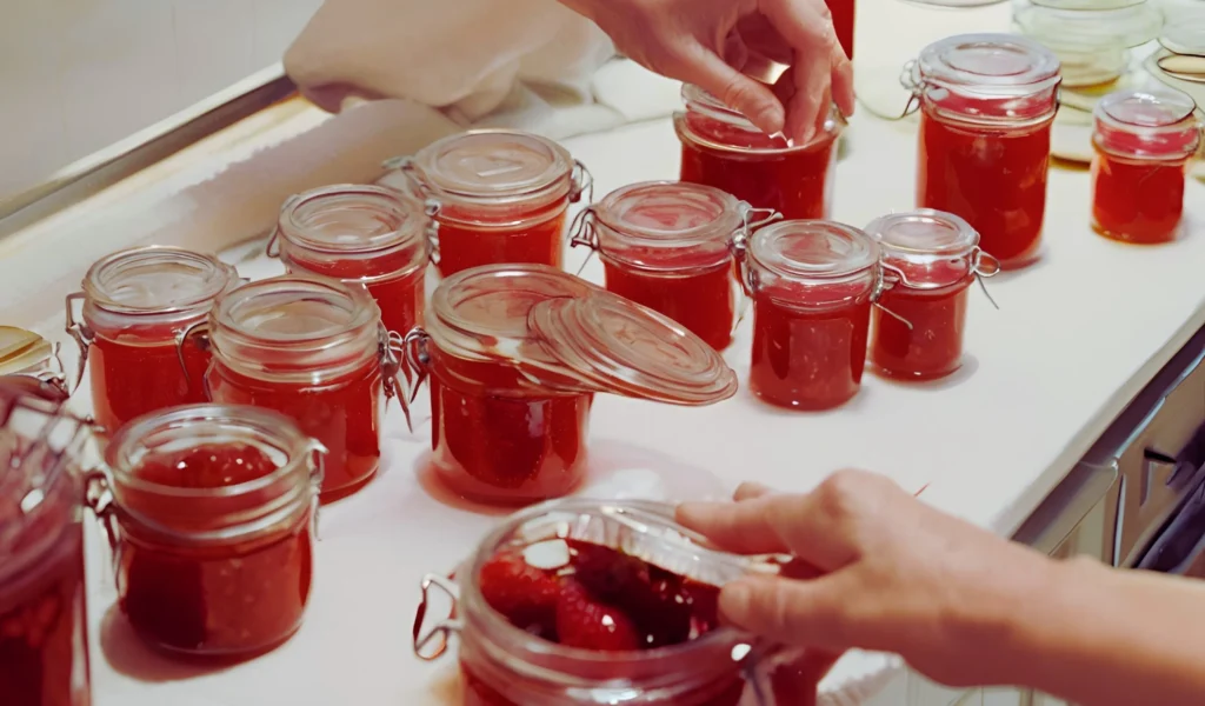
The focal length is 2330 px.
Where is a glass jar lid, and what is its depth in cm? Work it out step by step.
Position in the image: (494, 165)
Edge pixels: (414, 165), (572, 165)
Span in the image = 572 − 414 = 158 px
Real span ≈ 8.2 cm
Distance = focal length × real span / span in the image = 2330 × 8.2 / 158 = 120.9 cm
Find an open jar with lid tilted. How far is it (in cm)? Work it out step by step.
Position in the image: (541, 375)
Edge pixels: (433, 400), (700, 340)
Span in the image = √((700 − 433)² + (400 − 340)²) = 274 px
Real span ≈ 12.3 cm
Distance = focal length × real span / span in the image = 2330 × 12.3 / 274 = 104.6 cm
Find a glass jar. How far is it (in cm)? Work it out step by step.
Position in the image: (576, 667)
Edge pixels: (417, 617), (747, 641)
Span in the image = √((747 − 417)² + (641 − 617)²) = 331 px
Real span ≈ 12.3 cm
Distance = focal length × real span / span in the image = 2330 × 12.3 / 331 = 86.6 cm
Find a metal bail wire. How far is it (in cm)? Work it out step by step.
Position in the image: (439, 626)
Edge pixels: (428, 660), (443, 575)
Span in the image = √((443 − 428)² + (660 − 575)²) = 86 px
Real span ≈ 3.4 cm
Distance = focal length × real span / span in the image = 2330 × 3.4 / 86 = 92.1 cm
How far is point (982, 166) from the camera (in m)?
1.270
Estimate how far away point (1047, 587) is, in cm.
79.8
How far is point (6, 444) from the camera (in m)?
0.820
